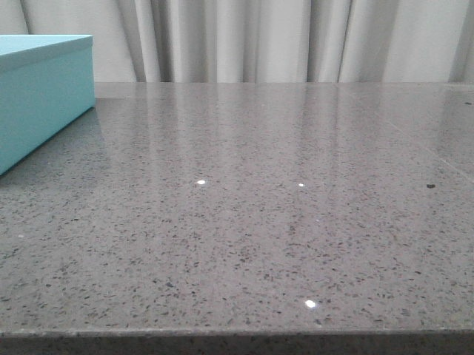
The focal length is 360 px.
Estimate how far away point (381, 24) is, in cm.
74.4
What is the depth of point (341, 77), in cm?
75.2
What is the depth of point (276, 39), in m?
0.736
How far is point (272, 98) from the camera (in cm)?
78.0
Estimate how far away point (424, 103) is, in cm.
79.1
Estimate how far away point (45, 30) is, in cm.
73.6
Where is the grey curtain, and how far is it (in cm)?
(133, 41), 79.0 cm
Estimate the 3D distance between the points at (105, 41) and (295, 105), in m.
0.402
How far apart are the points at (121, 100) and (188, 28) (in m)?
0.203
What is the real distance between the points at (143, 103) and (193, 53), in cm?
17.0
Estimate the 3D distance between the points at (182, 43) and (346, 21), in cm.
32.8
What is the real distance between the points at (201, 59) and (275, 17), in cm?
18.6
